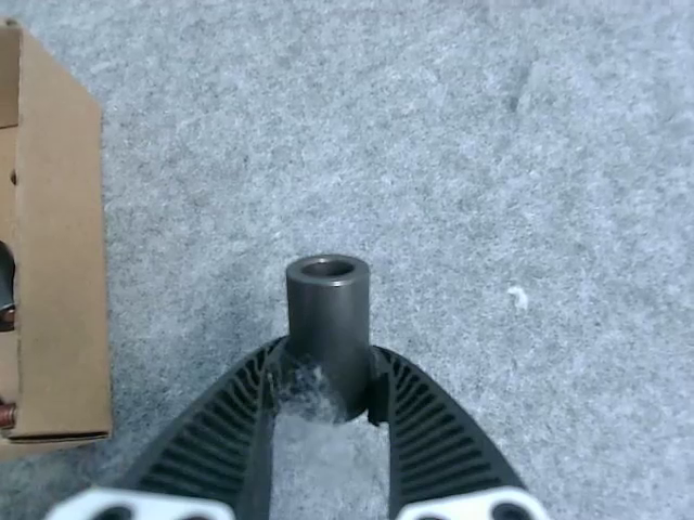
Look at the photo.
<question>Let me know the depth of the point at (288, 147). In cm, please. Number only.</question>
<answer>20.8</answer>
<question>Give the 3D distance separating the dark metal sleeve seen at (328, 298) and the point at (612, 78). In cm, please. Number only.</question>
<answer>16.8</answer>
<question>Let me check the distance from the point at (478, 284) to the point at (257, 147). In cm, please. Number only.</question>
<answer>10.9</answer>
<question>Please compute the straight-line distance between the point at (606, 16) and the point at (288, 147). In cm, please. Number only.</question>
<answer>14.8</answer>
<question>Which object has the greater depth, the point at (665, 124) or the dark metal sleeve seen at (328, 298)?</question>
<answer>point at (665, 124)</answer>
